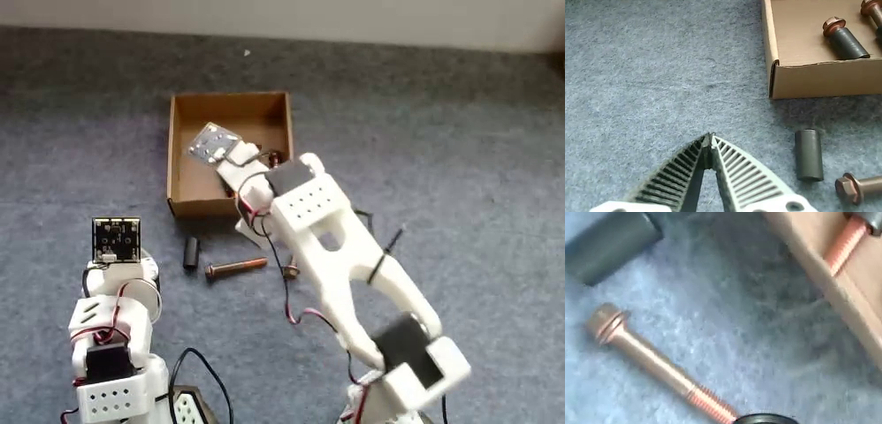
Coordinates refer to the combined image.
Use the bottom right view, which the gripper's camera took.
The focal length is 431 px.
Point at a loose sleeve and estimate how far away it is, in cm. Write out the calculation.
Position in the image: (612, 242)
Endpoints: (568, 273), (651, 214)
Span in pixels = √((651 − 568)² + (273 − 214)²) = 102 px
Physical span ≈ 3.8 cm
Distance = focal length × physical span ÷ span in pixels = 431 × 3.8 ÷ 102 = 16.1 cm
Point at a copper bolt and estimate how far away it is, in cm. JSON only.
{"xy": [663, 367], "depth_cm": 17.6}
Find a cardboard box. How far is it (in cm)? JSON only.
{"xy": [872, 332], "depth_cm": 13.9}
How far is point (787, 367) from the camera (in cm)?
18.9
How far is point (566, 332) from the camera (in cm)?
17.8
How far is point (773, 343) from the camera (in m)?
0.187
